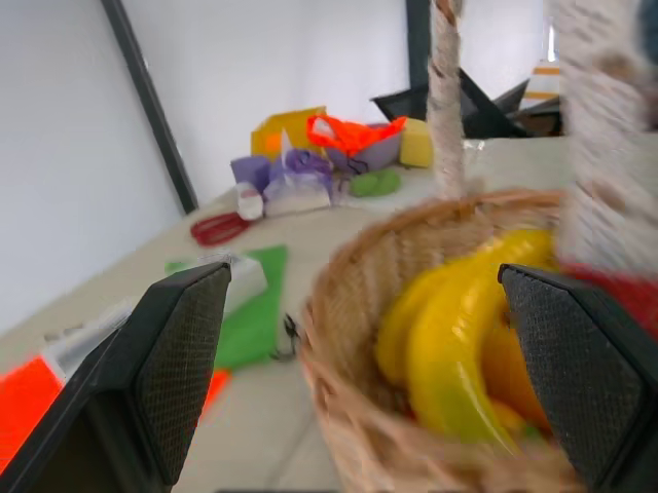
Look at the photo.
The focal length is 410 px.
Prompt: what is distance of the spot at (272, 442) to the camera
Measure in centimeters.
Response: Somewhere near 26.1cm.

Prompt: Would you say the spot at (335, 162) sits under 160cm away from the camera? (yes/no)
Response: Yes.

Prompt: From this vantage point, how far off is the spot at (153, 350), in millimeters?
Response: Depth: 63mm.

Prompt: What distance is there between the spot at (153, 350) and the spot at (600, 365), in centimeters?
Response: Straight line: 7.2cm.

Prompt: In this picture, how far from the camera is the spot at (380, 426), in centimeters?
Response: Around 13.9cm.

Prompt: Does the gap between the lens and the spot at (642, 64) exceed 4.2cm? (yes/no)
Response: Yes.

